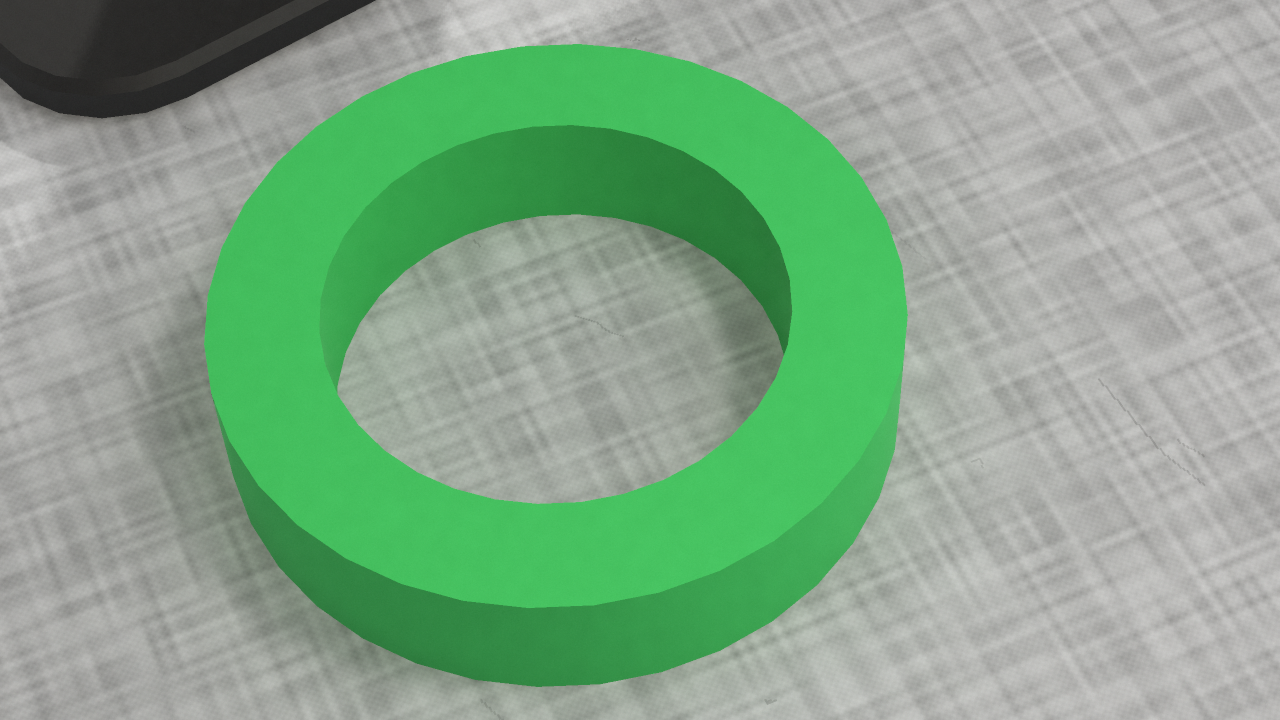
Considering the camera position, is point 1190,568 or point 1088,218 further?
point 1088,218

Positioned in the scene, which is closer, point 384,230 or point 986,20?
point 384,230

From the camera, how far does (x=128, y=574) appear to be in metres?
0.441

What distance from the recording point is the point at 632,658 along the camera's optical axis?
0.422 metres

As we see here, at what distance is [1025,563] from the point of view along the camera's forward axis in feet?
1.436

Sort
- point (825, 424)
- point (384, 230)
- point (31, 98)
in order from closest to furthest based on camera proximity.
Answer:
1. point (825, 424)
2. point (384, 230)
3. point (31, 98)

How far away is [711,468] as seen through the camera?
0.421 m

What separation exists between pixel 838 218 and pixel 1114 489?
0.206ft

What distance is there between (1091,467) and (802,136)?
0.073 meters

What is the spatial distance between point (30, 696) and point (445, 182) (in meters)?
0.110

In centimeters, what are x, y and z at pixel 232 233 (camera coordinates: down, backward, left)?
(-2.1, -45.1, 6.7)

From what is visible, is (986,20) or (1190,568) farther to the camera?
(986,20)

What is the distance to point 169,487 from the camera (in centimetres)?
45.0

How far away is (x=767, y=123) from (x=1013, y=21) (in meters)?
0.069

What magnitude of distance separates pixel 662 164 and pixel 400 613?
0.094 meters

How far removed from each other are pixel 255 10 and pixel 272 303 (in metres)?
0.080

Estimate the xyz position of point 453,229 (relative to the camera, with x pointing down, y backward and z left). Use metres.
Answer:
(-0.023, -0.477, 0.032)

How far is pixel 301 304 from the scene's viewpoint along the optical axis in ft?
1.449

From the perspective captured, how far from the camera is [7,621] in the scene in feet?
1.431

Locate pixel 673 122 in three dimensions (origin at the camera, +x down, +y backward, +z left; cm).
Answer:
(-4.0, -46.2, -0.6)

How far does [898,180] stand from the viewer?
48.5 cm

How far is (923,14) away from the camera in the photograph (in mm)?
508

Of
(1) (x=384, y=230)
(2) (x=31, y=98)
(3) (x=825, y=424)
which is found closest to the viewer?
(3) (x=825, y=424)
